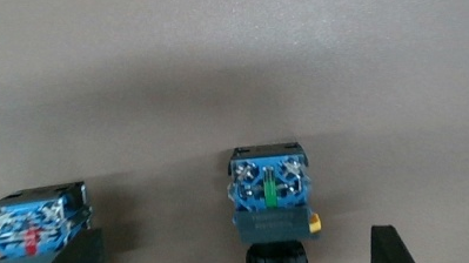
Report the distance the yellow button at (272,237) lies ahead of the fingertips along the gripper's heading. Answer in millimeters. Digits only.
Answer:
32
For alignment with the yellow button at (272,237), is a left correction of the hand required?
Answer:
No
